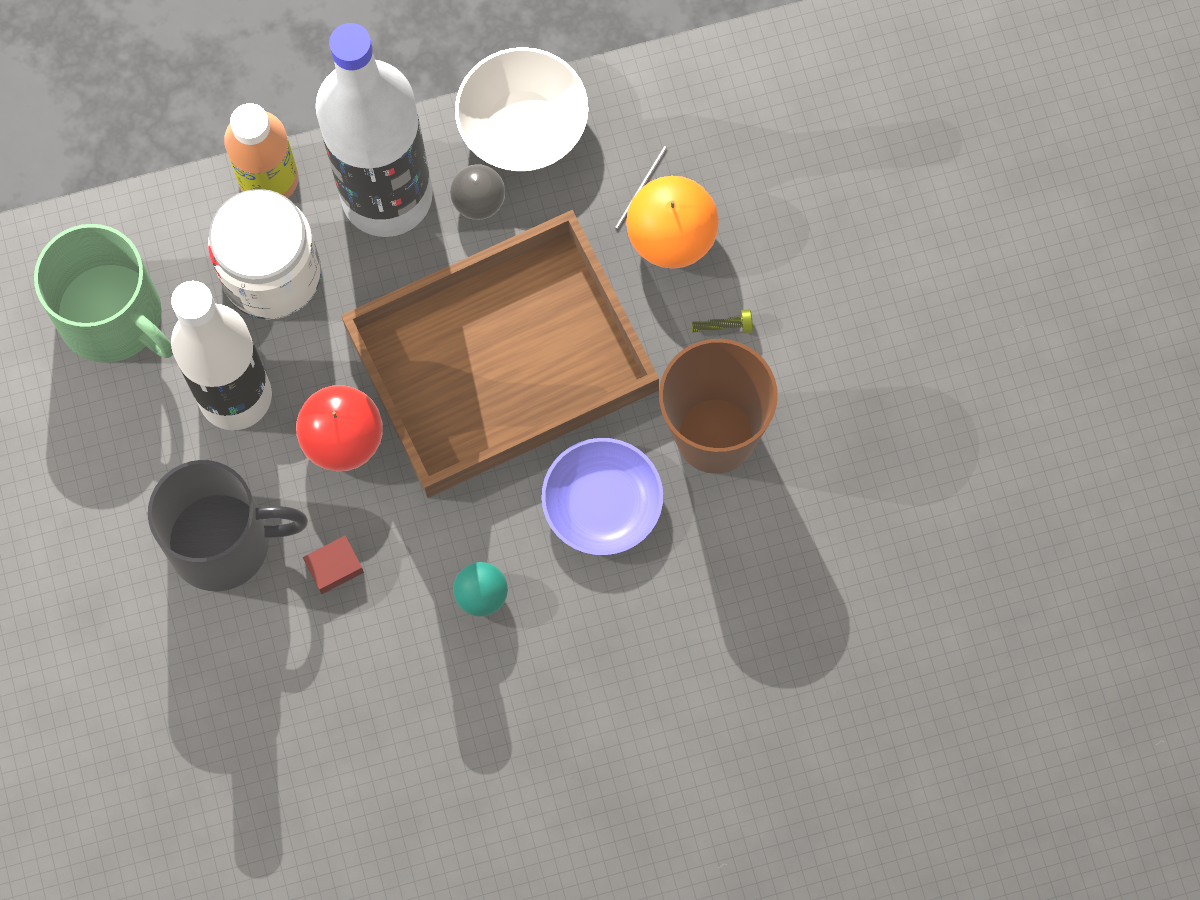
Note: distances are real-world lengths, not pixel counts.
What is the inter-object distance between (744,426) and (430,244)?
0.301 meters

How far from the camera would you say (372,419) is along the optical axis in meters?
2.339

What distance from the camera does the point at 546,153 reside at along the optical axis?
244.6 centimetres

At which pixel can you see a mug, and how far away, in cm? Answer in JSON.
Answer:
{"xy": [214, 525], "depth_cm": 236.5}

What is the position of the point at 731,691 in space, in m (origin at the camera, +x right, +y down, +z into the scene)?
(0.103, 0.189, 2.322)

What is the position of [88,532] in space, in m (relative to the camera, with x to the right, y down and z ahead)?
(-0.409, 0.066, 2.370)

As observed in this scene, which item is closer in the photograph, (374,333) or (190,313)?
(190,313)

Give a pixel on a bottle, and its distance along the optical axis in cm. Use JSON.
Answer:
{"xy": [373, 138], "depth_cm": 224.9}

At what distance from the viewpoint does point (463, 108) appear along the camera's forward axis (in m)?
2.440

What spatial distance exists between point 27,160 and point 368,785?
53.56 inches

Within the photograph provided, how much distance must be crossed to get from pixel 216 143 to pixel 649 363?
3.948 feet

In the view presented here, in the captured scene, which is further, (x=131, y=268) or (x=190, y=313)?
(x=131, y=268)

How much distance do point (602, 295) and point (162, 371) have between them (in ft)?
1.190

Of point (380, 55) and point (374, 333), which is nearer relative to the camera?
point (374, 333)

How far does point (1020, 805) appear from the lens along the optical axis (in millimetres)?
2292

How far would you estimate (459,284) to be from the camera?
2420mm

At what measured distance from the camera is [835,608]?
2.340 metres

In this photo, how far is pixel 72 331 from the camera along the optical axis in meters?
2.342

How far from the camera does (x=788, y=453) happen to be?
2.377 meters
